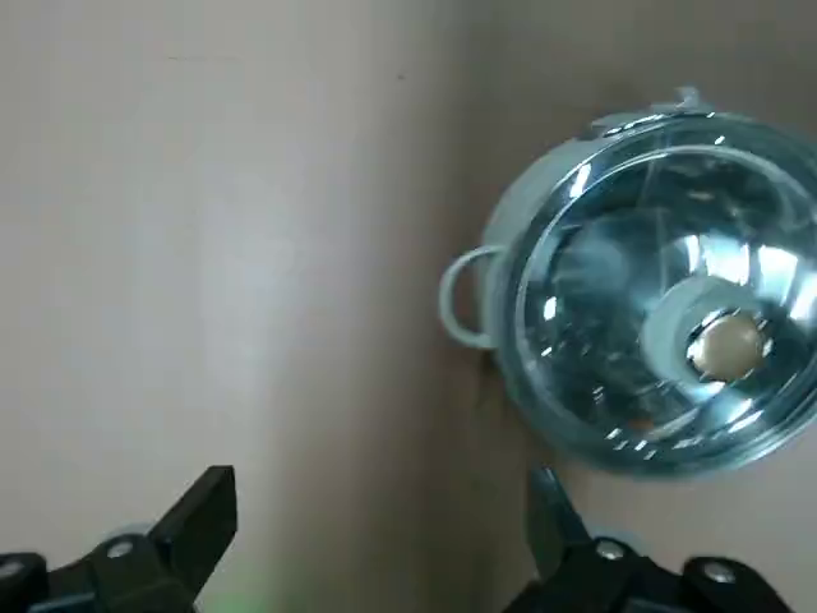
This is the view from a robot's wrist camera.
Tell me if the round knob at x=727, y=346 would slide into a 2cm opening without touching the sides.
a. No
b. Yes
a
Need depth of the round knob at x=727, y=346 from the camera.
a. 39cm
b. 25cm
b
